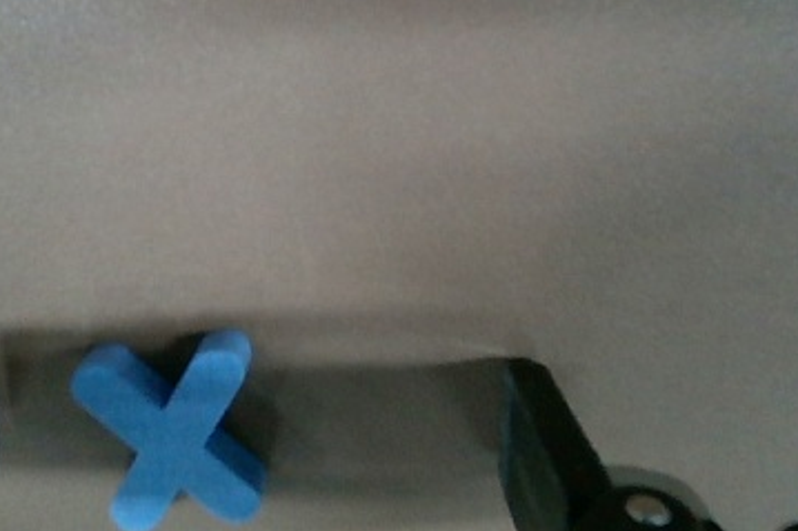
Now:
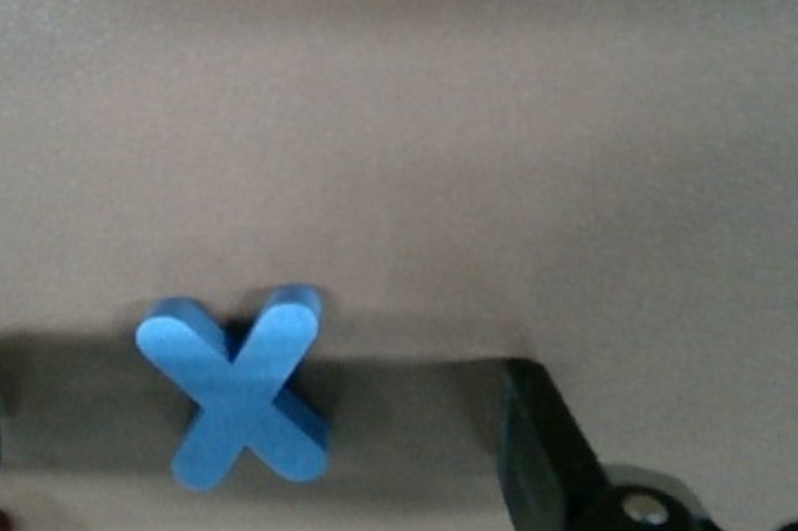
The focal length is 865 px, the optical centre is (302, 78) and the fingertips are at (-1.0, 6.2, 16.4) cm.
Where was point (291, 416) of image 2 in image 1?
[223, 459]
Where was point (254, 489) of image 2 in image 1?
[194, 527]
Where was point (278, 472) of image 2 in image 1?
[215, 514]
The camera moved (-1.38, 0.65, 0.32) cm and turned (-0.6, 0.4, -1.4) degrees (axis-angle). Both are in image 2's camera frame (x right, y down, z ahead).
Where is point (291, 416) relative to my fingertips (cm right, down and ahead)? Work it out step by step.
Same point in image 1: (223, 459)
Lens distortion: small
Without the rotation = (223, 459) rotated by (0.6, -0.4, 1.4) degrees = (208, 446)
Disparity in x = 208 - 291 = -83 px
Pixels from centre = 208 - 302 = -94 px
Depth = (focal length * move right - pixels from centre * move ahead) / disparity = (865 * (-1.38) - (-94) * 0.32) / (-83) = (-1193.7 - (-30.08)) / (-83) = -1163.62 / (-83) = 14.0 cm
Right of the camera = (x - centre x) * depth / focal length = (291 - 302) * 14.0 / 865 = -0.2 cm
Down from the camera = (y - centre y) * depth / focal length = (416 - 78) * 14.0 / 865 = 5.5 cm
From the fingertips = (right, down, depth) - fingertips = (-0.2, 5.5, 14.0) - (-1.0, 6.2, 16.4) = (0.8, -0.7, -2.4) cm
Would the fingertips close on that exact spot? yes
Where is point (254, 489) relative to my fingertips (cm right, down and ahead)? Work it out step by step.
Same point in image 1: (194, 527)
Lens distortion: small
Without the rotation = (194, 527) rotated by (0.6, -0.4, 1.4) degrees = (178, 513)
Disparity in x = 178 - 254 = -76 px
Pixels from centre = 178 - 302 = -124 px
Depth = (focal length * move right - pixels from centre * move ahead) / disparity = (865 * (-1.38) - (-124) * 0.32) / (-76) = (-1193.7 - (-39.68)) / (-76) = -1154.02 / (-76) = 15.2 cm
Right of the camera = (x - centre x) * depth / focal length = (254 - 302) * 15.2 / 865 = -0.8 cm
Down from the camera = (y - centre y) * depth / focal length = (489 - 78) * 15.2 / 865 = 7.2 cm
From the fingertips = (right, down, depth) - fingertips = (-0.8, 7.2, 15.2) - (-1.0, 6.2, 16.4) = (0.2, 1.0, -1.2) cm
Would the fingertips close on that exact spot? yes
